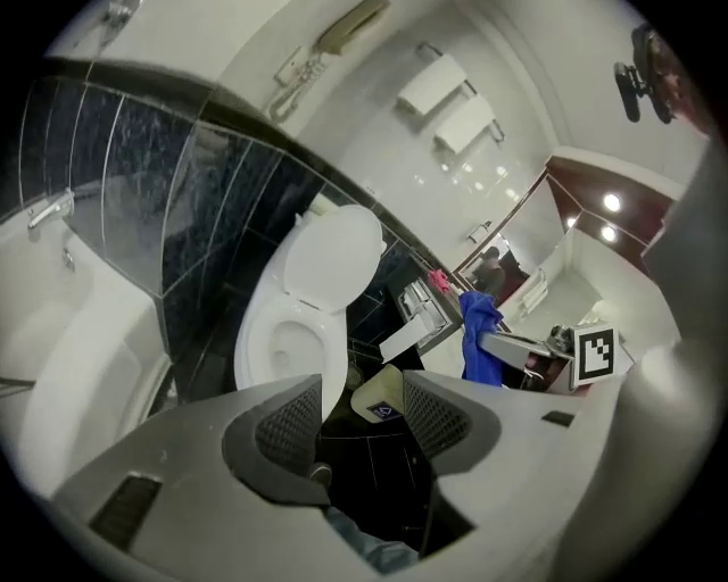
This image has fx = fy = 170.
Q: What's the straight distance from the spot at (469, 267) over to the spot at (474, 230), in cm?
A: 26.0 cm
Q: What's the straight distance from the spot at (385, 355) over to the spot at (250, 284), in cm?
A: 85.8 cm
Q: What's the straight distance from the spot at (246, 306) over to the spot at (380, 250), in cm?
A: 84.5 cm
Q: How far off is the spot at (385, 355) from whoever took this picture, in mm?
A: 738 mm
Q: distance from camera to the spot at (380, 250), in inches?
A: 27.3 in
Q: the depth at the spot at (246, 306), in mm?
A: 921 mm
